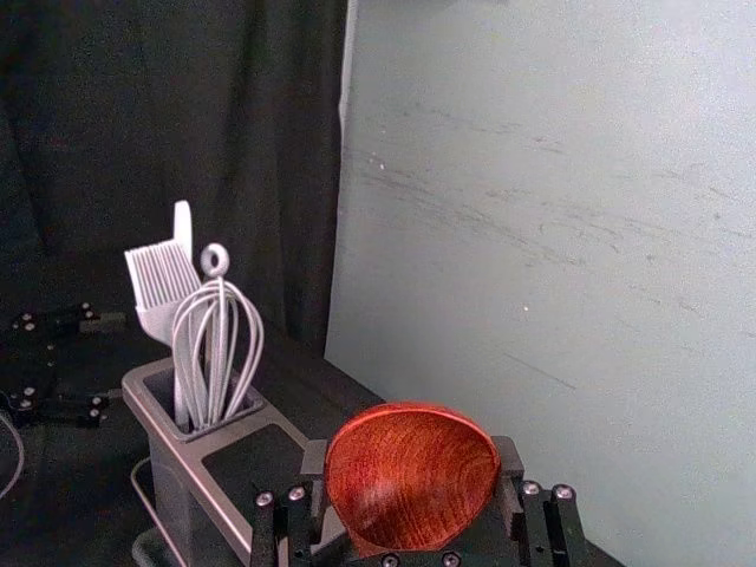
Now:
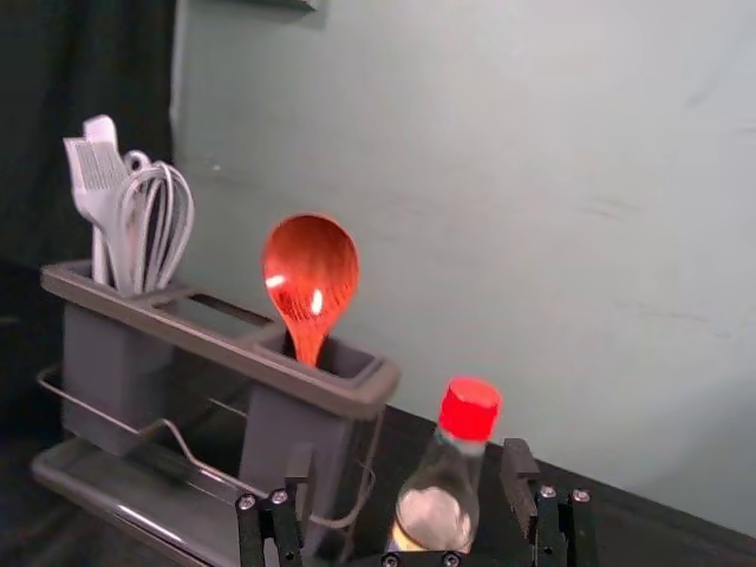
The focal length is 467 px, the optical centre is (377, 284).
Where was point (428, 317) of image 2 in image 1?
[612, 363]
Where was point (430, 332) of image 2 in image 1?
[613, 381]
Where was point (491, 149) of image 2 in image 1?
[738, 153]
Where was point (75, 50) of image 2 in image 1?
[250, 57]
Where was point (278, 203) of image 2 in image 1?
[441, 209]
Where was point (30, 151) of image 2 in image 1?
[213, 159]
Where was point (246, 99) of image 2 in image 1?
[413, 91]
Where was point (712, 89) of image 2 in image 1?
out of view
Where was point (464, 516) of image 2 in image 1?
out of view
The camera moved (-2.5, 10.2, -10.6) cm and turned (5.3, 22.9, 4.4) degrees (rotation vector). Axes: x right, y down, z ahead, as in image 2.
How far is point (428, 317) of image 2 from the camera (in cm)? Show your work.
Match in image 1: (612, 363)
Lens distortion: small
With the camera's turn undone = (612, 363) rotated by (-5.3, -22.9, -4.4) degrees = (416, 388)
Disparity in y = 388 - 317 = 71 px
Pixels from centre = 388 - 284 = 104 px
Depth = (focal length * move down - pixels from centre * move ahead) / disparity = (467 * 10.2 - 104 * (-10.6)) / 71 = (4763.4 - (-1102.4)) / 71 = 5865.8 / 71 = 82.6 cm
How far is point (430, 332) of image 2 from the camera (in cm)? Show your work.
Match in image 1: (613, 381)
Lens distortion: small
With the camera's turn undone = (613, 381) rotated by (-5.3, -22.9, -4.4) degrees = (419, 404)
Disparity in y = 404 - 332 = 72 px
Pixels from centre = 404 - 284 = 120 px
Depth = (focal length * move down - pixels from centre * move ahead) / disparity = (467 * 10.2 - 120 * (-10.6)) / 72 = (4763.4 - (-1272)) / 72 = 6035.4 / 72 = 83.8 cm
